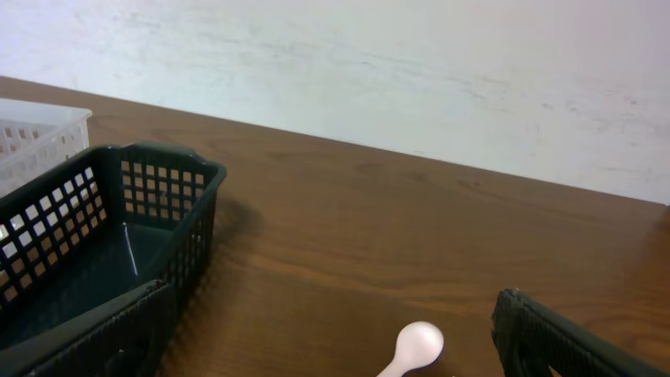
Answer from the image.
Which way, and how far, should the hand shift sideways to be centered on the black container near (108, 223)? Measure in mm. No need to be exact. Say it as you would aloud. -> Left by two hundred twenty millimetres.
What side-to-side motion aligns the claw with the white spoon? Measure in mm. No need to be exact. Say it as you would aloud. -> Right by seventy-two millimetres.
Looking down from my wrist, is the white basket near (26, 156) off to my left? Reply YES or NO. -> YES.
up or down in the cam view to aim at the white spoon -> Down.
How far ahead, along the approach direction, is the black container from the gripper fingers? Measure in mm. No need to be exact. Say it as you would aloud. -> Two hundred eleven millimetres.
